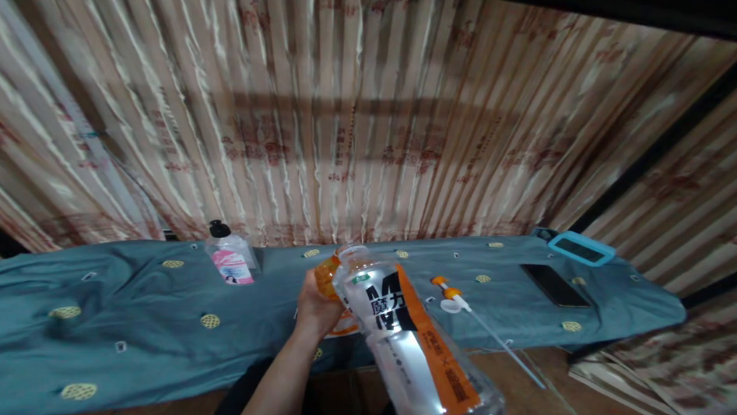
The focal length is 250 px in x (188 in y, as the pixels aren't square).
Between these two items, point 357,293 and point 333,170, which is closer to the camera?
point 357,293

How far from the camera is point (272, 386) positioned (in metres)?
0.237

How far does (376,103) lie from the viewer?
0.885 metres

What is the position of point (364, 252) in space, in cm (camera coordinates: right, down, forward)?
(-0.6, 7.8, 31.5)

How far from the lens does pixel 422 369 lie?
0.177 m

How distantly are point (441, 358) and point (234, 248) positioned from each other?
0.431 m

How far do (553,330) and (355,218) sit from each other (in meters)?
0.765

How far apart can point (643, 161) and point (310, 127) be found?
95.4 cm

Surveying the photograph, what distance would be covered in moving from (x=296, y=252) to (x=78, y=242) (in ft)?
3.575

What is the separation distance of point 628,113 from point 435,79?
769 mm

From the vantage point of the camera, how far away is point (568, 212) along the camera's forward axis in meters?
1.160

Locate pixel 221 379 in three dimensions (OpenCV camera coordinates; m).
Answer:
(-0.232, 0.355, 0.344)

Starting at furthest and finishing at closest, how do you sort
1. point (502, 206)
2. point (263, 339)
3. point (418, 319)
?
point (502, 206)
point (263, 339)
point (418, 319)

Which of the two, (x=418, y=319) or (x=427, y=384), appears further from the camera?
(x=418, y=319)

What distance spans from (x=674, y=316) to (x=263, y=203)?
4.158 feet

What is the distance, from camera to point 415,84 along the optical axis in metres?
0.846

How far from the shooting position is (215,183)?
0.967 meters

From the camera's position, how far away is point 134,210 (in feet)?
3.152

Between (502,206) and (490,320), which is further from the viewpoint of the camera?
(502,206)

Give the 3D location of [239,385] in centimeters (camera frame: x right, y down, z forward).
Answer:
(-17.1, 31.1, 29.0)

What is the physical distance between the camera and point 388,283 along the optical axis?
0.783 ft

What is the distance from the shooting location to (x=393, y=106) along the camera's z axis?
878mm

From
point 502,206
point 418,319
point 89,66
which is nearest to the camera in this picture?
point 418,319
